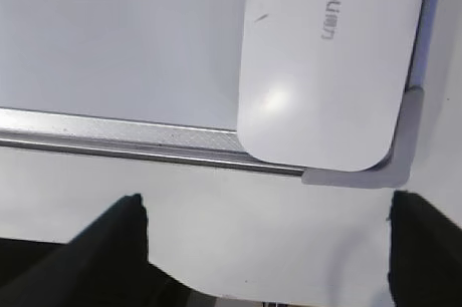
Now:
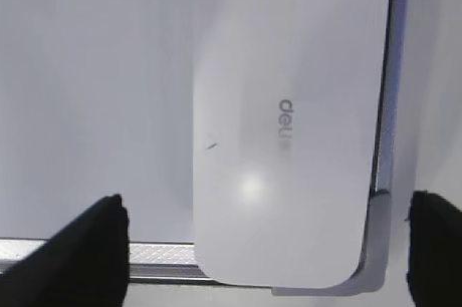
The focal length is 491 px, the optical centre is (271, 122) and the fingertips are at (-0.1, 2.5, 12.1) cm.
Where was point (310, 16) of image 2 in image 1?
out of view
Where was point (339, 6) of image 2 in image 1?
out of view
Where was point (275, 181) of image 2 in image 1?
[318, 60]
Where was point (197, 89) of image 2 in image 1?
out of view
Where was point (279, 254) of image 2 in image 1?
[316, 132]
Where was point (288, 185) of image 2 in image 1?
[331, 63]
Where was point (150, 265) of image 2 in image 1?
[188, 147]
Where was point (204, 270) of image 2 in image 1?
[244, 143]
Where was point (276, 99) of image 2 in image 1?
out of view
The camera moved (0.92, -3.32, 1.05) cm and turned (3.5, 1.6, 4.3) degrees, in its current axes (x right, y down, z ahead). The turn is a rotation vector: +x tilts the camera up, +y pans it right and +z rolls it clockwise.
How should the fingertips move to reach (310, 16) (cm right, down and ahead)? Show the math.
Match in image 1: out of view, so can't triangulate
Depth ≈ 15.3 cm
Right of the camera = (x - centre x) · depth / focal length = (310 - 271) · 15.3 / 491 = 1.2 cm
Down from the camera = (y - centre y) · depth / focal length = (16 - 122) · 15.3 / 491 = -3.3 cm
Offset = (right, down, depth) - fingertips = (1.2, -3.3, 15.3) - (-0.1, 2.5, 12.1) = (1.3, -5.8, 3.2) cm
Between the fingers? no
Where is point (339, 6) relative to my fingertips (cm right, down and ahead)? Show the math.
Match in image 1: out of view, so can't triangulate
Depth ≈ 15.3 cm
Right of the camera = (x - centre x) · depth / focal length = (339 - 271) · 15.3 / 491 = 2.1 cm
Down from the camera = (y - centre y) · depth / focal length = (6 - 122) · 15.3 / 491 = -3.6 cm
Offset = (right, down, depth) - fingertips = (2.1, -3.6, 15.3) - (-0.1, 2.5, 12.1) = (2.2, -6.1, 3.2) cm
Between the fingers? no
